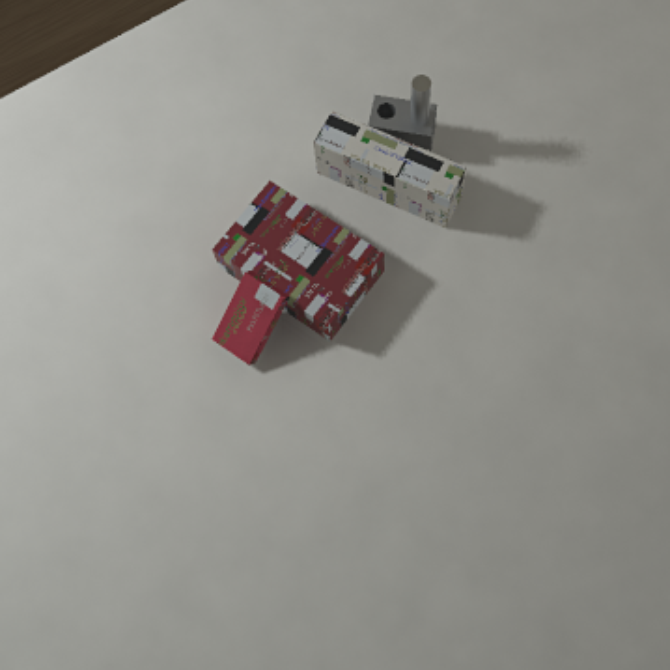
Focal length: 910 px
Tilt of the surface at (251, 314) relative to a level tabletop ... 34 degrees
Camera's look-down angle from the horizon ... 69 degrees
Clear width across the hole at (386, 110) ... 1.8cm
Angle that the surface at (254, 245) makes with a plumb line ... 90 degrees
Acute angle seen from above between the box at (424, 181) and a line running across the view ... 27 degrees
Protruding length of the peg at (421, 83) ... 5.5cm
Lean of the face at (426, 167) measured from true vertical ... 90 degrees
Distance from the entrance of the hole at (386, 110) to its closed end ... 2.2cm
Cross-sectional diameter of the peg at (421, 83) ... 1.8cm
